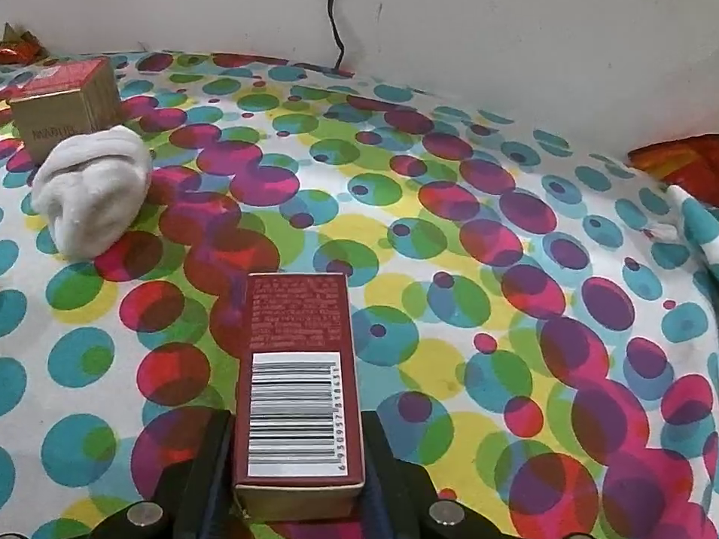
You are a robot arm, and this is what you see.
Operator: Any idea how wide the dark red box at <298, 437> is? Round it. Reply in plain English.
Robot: It's about 3 cm across.
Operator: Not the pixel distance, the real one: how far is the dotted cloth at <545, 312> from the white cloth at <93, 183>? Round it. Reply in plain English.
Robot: Somewhere around 17 cm.
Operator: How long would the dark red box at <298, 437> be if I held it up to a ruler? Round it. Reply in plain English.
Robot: Roughly 6 cm.
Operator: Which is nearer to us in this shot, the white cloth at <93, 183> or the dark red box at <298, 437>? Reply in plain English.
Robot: The dark red box is closer to the camera.
